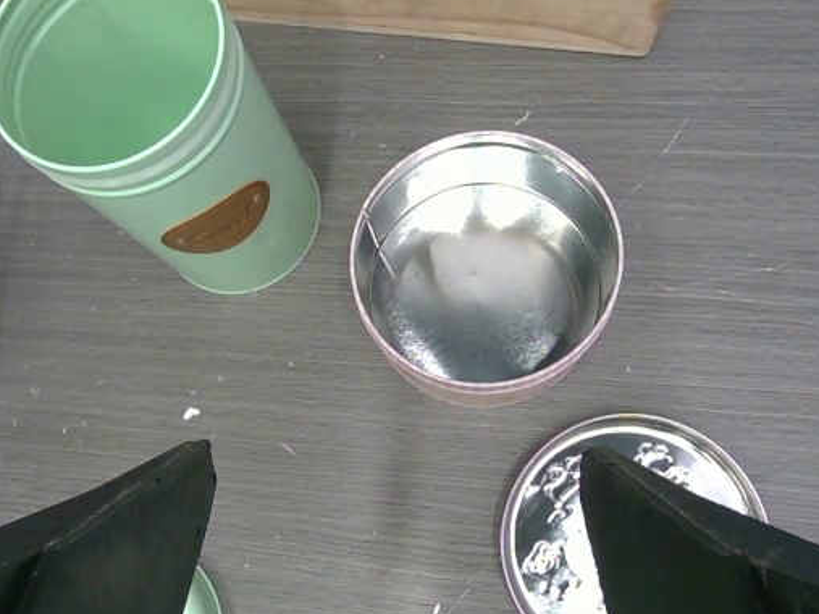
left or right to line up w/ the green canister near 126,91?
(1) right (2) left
2
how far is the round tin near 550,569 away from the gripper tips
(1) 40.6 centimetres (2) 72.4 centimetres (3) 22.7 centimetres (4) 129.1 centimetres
3
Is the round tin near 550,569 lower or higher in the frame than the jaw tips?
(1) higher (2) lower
2
